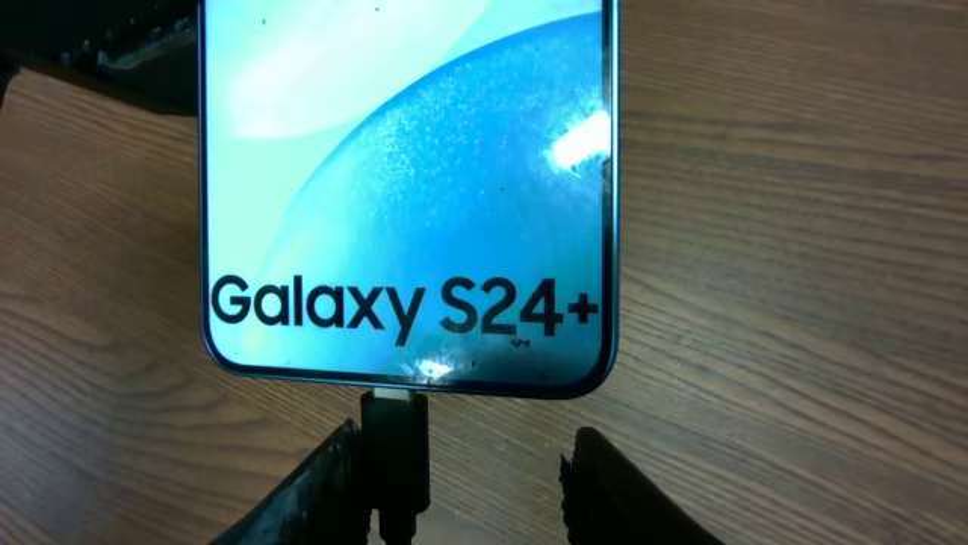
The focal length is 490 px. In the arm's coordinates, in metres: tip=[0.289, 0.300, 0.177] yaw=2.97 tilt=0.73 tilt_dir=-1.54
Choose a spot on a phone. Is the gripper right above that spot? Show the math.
Phone: at (409, 118)
Where the gripper would land: (540, 426)
Offset right in the picture ≈ -0.004 m
Offset up in the picture ≈ 0.050 m
Picture right, in the arm's axes = (cos(yaw), sin(yaw)) = (cos(2.97), sin(2.97)) = (-0.985, 0.171)
Picture up, in the arm's axes = (-sin(yaw), cos(yaw)) = (-0.171, -0.985)
Move = offset right · picture right + offset up · picture up = -0.004 · (-0.985, 0.171) + 0.050 · (-0.171, -0.985) = (-0.005, -0.050) m
Target = tip + move = (0.289, 0.300) + (-0.005, -0.050) = (0.284, 0.250) m
Length of the move = √((-0.005)² + (-0.050)²) = 0.050 m
Lined up (within 0.02 m)? 0.050 ≥ 0.02, so no
